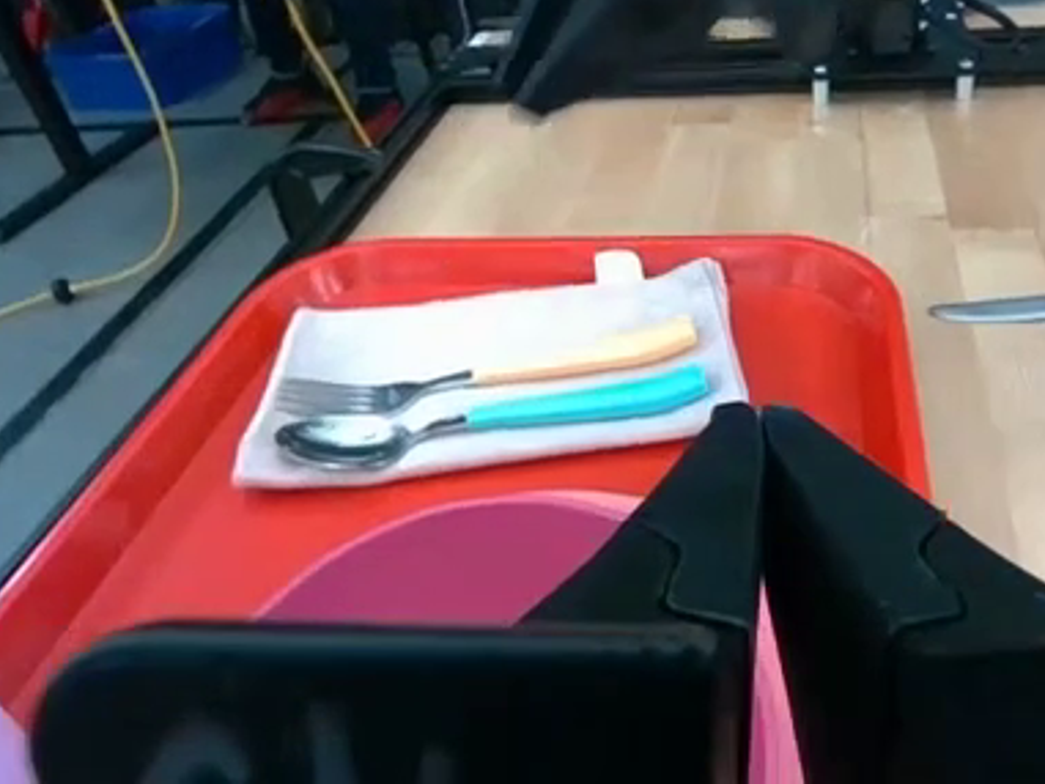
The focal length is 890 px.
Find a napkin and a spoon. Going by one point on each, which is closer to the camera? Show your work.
Napkin: pixel (423, 341), depth ≈ 46.2 cm
Spoon: pixel (344, 442), depth ≈ 40.2 cm
Depths: 40.2 < 46.2
Answer: spoon
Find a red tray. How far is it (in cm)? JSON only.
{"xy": [174, 546], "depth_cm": 37.3}
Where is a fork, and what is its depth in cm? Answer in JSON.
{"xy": [305, 398], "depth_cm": 42.3}
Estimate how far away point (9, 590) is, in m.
0.334
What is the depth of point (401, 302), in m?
0.502
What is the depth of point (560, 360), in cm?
43.4
